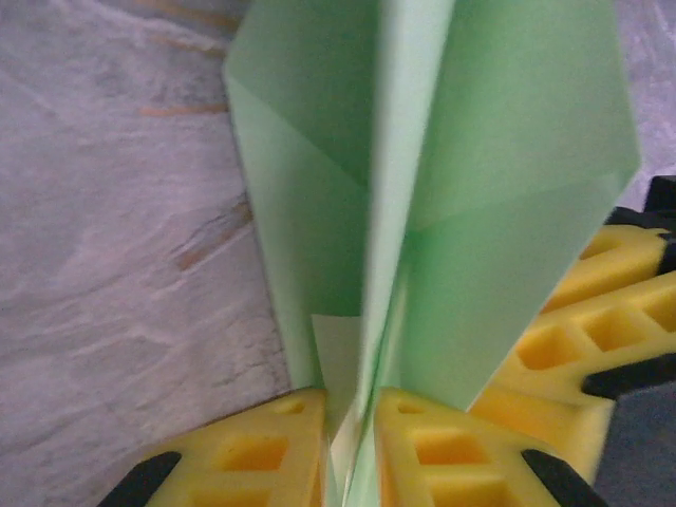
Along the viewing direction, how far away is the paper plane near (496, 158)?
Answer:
0.065 m
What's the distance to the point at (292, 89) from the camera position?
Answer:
0.061 m
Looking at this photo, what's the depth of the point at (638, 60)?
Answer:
0.169 m
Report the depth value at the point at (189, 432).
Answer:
0.070 m
